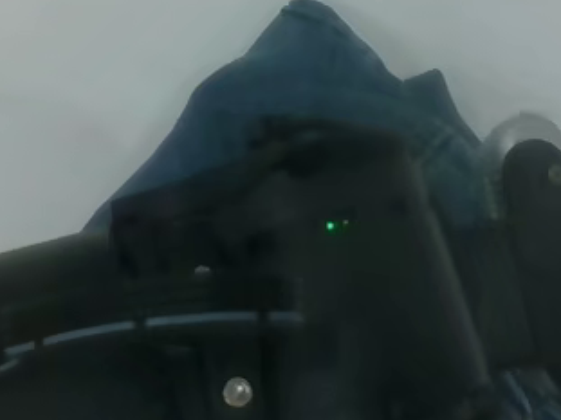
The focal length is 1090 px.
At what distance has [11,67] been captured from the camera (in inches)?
20.72

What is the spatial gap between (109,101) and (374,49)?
4.99 inches

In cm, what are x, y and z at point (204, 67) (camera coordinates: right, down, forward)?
(-3.6, -6.7, 51.6)

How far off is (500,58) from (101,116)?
0.186 meters

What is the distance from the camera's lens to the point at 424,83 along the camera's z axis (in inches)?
18.27

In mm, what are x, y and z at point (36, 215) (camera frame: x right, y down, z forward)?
(-111, 2, 501)

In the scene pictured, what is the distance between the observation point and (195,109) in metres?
0.467

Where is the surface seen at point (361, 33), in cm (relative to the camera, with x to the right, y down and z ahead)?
(3.8, -8.3, 51.6)

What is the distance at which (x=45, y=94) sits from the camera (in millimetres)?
520

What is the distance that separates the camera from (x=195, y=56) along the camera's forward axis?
1.701ft

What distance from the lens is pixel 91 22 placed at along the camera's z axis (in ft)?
1.738

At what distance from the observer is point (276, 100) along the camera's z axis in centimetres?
46.0

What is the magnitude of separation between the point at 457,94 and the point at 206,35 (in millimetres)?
121

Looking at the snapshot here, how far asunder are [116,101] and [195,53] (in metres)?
0.044

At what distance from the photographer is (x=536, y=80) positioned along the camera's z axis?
498 mm

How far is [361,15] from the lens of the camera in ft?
1.701
